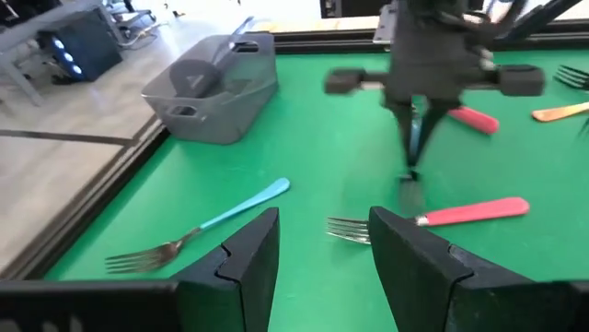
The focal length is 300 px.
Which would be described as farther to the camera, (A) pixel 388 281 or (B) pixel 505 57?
(B) pixel 505 57

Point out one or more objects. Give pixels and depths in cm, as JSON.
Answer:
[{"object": "blue-handled fork", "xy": [198, 231], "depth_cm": 32.5}]

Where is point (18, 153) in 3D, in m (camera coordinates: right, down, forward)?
(-2.037, -0.111, 2.156)

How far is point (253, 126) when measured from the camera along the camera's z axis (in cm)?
45.1

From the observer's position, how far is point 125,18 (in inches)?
136.69

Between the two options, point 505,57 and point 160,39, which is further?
point 160,39

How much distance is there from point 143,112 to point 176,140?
6.886ft

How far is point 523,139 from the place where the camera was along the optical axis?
342 millimetres

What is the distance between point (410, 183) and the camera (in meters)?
0.325

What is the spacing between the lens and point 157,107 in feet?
1.360

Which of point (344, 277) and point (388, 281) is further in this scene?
point (344, 277)

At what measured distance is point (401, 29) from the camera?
24.0cm

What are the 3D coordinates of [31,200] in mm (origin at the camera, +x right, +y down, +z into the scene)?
(-1579, 189, 1751)

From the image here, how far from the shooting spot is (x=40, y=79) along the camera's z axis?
9.691 feet

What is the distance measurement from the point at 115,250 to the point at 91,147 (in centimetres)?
212.2

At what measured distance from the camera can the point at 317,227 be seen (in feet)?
1.005

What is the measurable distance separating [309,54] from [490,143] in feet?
1.215

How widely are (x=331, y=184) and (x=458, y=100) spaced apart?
0.505 ft
